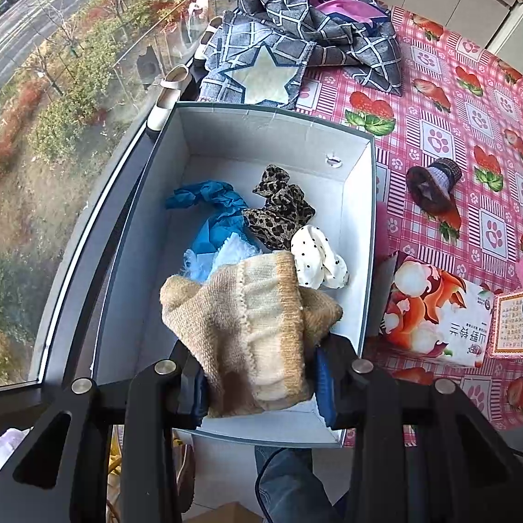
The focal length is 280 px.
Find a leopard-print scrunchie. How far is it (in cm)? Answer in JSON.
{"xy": [281, 208], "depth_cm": 27.0}
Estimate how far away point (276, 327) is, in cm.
8.4
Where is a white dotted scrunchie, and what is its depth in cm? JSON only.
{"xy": [318, 261], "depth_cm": 23.3}
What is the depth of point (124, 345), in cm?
23.1
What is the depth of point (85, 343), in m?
0.652
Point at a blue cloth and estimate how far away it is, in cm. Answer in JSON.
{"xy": [229, 224], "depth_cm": 28.6}
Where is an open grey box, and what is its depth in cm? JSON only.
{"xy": [361, 204], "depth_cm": 26.3}
